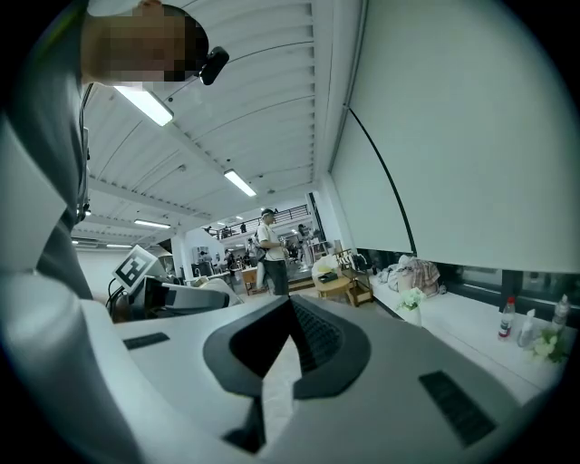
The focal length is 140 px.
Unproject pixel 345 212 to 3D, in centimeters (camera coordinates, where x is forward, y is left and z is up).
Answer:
(282.6, -118.3, 35.7)

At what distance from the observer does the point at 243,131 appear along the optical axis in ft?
5.788

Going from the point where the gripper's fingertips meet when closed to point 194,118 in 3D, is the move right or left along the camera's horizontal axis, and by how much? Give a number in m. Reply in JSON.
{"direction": "left", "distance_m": 1.220}

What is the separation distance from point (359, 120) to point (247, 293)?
15.079ft

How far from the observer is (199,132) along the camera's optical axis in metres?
1.485

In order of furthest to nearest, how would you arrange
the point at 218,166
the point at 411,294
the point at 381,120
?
the point at 218,166 > the point at 381,120 > the point at 411,294

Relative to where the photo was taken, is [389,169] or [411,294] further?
[389,169]

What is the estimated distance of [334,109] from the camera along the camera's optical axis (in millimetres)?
1377

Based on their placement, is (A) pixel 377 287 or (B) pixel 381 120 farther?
(A) pixel 377 287

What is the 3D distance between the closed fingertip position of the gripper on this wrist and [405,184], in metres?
1.406

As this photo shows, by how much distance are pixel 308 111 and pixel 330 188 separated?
1727mm

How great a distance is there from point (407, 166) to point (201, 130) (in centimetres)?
244.9

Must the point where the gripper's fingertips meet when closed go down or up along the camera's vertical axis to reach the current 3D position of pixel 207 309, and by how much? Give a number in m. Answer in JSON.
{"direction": "down", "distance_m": 0.039}

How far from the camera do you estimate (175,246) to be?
14.077 feet

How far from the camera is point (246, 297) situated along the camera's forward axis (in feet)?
12.048

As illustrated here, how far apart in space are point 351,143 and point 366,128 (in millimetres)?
470

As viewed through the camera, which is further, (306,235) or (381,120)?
(306,235)

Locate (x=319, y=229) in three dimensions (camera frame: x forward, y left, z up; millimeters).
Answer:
(4573, -966, -24)

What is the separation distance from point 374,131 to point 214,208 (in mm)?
4537

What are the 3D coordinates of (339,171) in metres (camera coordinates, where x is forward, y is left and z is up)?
(2.496, -0.952, 1.128)

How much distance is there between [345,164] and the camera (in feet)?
6.880

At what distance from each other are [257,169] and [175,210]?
2.573 metres

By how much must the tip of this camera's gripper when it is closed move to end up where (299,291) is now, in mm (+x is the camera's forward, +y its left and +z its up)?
(3159, -223, -1519)

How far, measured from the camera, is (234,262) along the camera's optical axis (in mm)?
4713

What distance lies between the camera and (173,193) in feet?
8.499

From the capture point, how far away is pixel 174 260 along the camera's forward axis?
420.8cm

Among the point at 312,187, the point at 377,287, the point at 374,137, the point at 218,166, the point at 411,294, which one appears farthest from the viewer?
the point at 312,187
